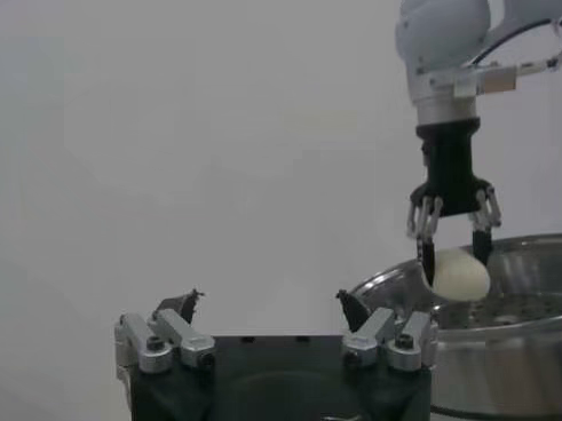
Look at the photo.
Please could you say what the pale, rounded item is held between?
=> The dark fingertips of a gripper
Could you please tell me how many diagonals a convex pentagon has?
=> Five
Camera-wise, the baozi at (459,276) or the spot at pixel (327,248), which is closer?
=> The baozi at (459,276).
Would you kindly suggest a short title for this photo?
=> Robots Handling Food
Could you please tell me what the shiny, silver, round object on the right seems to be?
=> A metal steamer or pot
